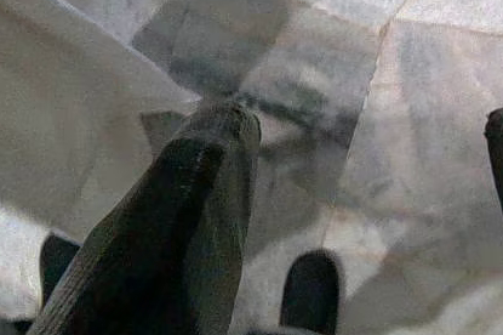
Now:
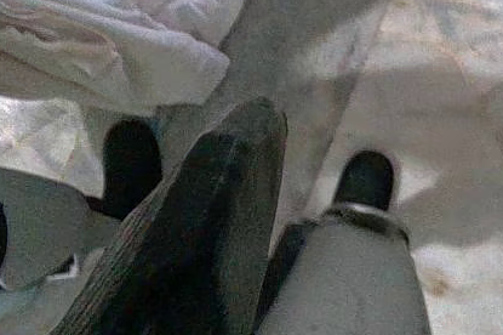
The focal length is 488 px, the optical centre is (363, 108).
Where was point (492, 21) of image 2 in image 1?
[434, 227]
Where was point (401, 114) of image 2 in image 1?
[352, 334]
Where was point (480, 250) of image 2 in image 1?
out of view
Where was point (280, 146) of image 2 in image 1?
on the gripper
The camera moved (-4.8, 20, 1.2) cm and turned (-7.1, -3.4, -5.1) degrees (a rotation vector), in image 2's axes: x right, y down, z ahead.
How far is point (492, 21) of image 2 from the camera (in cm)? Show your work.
Match in image 1: (434, 227)
Lens distortion: small
With the camera's turn undone = (434, 227) rotated by (7.1, 3.4, 5.1) degrees = (454, 172)
Disparity in y = 172 − 21 = 151 px
Pixels from centre = 172 − 108 = 64 px
Depth = (focal length × move down − pixels from centre × move ahead) ÷ disparity = (488 × 20 − 64 × 1.2) ÷ 151 = (9760 − 76.8) ÷ 151 = 9683.2 ÷ 151 = 64.1 cm
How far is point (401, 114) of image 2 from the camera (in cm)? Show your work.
Match in image 1: (352, 334)
Lens distortion: small
With the camera's turn undone = (352, 334) rotated by (7.1, 3.4, 5.1) degrees = (364, 264)
Disparity in y = 264 − 114 = 150 px
Pixels from centre = 264 − 108 = 156 px
Depth = (focal length × move down − pixels from centre × move ahead) ÷ disparity = (488 × 20 − 156 × 1.2) ÷ 150 = (9760 − 187.2) ÷ 150 = 9572.8 ÷ 150 = 63.8 cm
